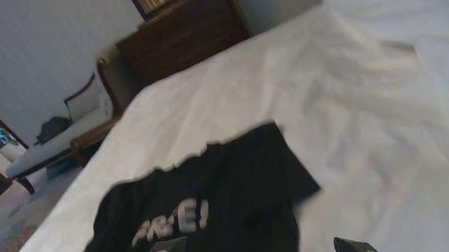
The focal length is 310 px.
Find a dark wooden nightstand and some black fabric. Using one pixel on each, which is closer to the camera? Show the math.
Dark wooden nightstand: at (199, 24), depth ≈ 279.6 cm
Black fabric: at (228, 199), depth ≈ 54.7 cm
Depths: 54.7 < 279.6
Closer to the camera: black fabric
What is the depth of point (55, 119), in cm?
368.0
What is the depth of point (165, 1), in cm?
307.9
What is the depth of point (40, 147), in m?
3.386
